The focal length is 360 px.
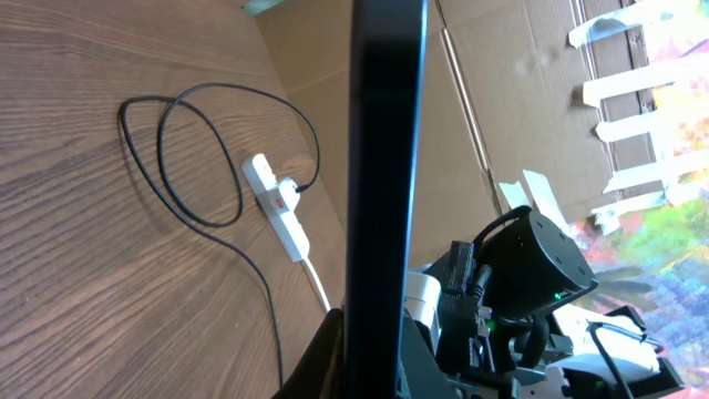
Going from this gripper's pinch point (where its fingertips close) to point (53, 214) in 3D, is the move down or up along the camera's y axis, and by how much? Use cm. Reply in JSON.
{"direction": "up", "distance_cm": 2.2}

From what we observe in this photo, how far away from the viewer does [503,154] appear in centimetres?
95.8

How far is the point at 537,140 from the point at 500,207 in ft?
0.667

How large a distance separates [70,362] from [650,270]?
4.245 feet

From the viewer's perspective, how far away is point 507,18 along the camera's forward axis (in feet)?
2.834

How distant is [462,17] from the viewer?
0.876m

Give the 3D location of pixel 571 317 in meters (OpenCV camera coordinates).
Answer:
(0.205, 0.111, 0.339)

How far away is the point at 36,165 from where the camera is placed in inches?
11.16

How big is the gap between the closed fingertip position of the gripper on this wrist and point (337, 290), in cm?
77.1

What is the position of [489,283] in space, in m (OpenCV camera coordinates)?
(0.089, 0.055, 0.239)

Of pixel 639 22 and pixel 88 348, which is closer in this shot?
pixel 88 348

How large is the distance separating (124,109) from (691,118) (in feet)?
3.942

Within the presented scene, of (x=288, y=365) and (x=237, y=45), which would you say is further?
(x=237, y=45)

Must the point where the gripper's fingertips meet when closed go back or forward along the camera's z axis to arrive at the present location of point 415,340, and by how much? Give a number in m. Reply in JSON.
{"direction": "back", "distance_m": 0.022}

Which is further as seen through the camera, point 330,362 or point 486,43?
point 486,43

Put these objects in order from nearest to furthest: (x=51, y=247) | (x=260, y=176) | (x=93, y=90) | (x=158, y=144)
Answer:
(x=51, y=247) < (x=93, y=90) < (x=158, y=144) < (x=260, y=176)

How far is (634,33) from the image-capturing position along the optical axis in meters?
0.843

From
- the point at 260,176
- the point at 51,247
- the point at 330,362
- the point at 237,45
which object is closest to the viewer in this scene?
the point at 330,362

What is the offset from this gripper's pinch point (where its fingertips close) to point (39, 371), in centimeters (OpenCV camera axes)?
(-21.3, 8.2, 14.6)

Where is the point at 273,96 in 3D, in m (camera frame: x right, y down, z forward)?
(-0.200, -0.250, 0.871)

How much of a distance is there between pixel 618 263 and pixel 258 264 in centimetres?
101.4

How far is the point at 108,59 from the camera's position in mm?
396

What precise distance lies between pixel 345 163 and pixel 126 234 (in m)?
0.732

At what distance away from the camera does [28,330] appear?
0.796 feet

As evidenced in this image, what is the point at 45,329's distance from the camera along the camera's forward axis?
253mm

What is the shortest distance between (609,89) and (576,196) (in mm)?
281

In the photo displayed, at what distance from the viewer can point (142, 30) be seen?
1.548ft
